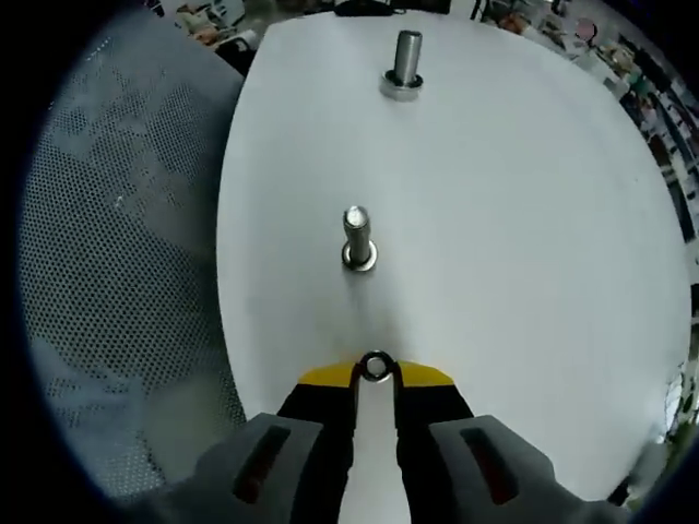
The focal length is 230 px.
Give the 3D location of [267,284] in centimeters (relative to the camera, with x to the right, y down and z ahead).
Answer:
(-6.1, 1.4, 13.5)

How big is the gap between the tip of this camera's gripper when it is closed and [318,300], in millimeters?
51

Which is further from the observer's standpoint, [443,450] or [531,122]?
[531,122]

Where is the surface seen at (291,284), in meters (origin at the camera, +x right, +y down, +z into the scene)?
(-0.045, 0.014, 0.135)

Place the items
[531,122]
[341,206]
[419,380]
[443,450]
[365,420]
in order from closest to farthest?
[443,450], [419,380], [365,420], [341,206], [531,122]

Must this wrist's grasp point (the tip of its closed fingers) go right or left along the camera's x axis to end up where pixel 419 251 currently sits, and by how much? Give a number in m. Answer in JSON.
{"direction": "right", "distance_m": 0.023}

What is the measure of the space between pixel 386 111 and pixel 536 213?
0.508 ft

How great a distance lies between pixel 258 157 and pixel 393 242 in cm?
12.6

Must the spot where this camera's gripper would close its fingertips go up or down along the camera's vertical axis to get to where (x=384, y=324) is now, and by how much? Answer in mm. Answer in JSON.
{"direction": "up", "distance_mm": 19}

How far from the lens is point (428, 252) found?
0.462 feet

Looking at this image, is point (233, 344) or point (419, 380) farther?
point (233, 344)

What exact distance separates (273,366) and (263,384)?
1.6 cm

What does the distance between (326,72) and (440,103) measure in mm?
128

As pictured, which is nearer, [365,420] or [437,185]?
[365,420]

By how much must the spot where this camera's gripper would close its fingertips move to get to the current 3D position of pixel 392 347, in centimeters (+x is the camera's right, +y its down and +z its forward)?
(0.5, -0.5, 0.0)

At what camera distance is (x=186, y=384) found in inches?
4.58

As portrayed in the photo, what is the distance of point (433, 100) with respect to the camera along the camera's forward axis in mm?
176

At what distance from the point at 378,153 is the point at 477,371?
0.548ft

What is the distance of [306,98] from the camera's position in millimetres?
175

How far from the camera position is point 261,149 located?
6.26 inches

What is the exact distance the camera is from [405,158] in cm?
15.7

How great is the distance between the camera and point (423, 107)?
17.3 centimetres

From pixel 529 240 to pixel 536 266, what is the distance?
0.021 m

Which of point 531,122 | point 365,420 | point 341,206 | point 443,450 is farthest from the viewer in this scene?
point 531,122

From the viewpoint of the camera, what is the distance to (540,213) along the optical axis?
0.494ft

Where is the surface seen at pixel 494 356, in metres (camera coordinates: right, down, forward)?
(0.085, 0.062, 0.126)

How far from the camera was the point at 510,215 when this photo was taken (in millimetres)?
149
